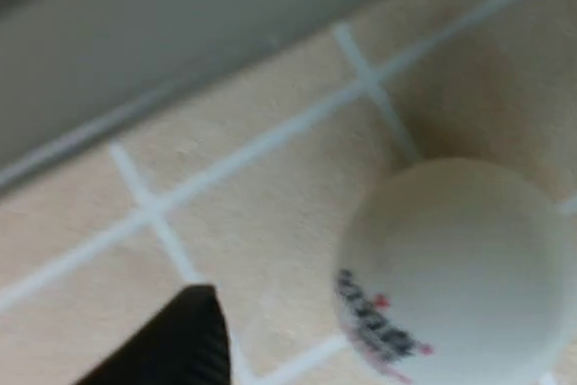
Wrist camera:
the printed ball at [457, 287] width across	36 millimetres
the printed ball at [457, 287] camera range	126 millimetres
